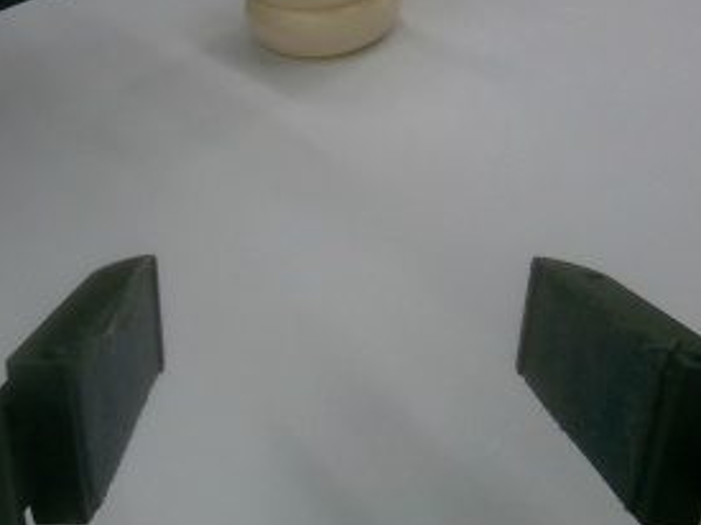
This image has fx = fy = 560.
Q1. How much more distant than point [118, 431] is point [233, 383]?
A1. approximately 12.5 cm

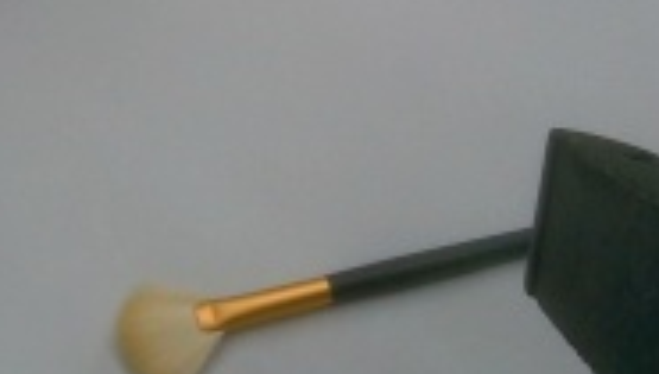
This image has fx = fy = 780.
Q2. How much more distant than point [204, 322] is point [333, 176]?
A2. approximately 4.1 cm

